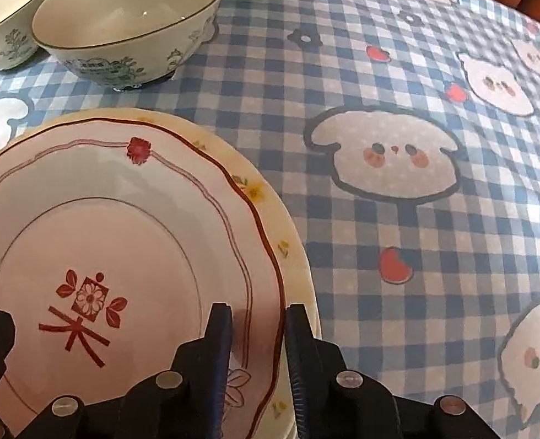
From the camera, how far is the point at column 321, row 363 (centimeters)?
It's 8.5 centimeters away.
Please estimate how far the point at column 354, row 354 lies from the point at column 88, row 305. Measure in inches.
Straight line: 5.3 inches.
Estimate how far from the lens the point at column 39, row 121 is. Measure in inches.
Roughly 7.8 inches from the viewpoint.
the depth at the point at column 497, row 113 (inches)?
It's about 10.0 inches away.
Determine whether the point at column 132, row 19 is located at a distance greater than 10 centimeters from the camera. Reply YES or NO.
YES
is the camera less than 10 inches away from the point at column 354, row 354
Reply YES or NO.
YES
